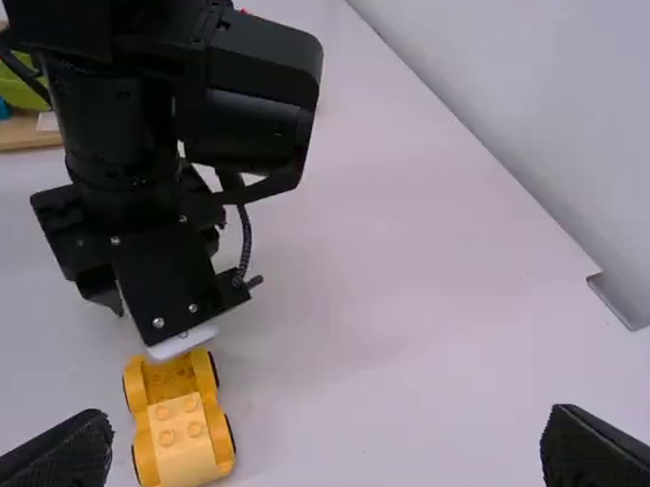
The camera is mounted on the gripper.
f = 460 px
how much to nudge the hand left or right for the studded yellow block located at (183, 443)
Looks like 0.086 m to the left.
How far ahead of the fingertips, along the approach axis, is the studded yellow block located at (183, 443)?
The studded yellow block located at (183, 443): 0.122 m.
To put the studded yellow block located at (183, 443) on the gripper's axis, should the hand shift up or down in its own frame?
Move down.
